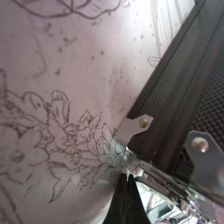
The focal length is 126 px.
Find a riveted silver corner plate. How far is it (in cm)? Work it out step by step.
Pixel: (138, 126)
Opposite edges: (115, 140), (147, 114)
Apparent size = sqrt((147 - 115)^2 + (140 - 114)^2) = 41 px
Physical size: about 2.5 cm
Depth = focal length * physical size / apparent size = 126 * 2.5 / 41 = 7.7 cm
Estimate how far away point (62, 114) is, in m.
0.057
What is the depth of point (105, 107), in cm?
7.2
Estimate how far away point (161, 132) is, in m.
0.069
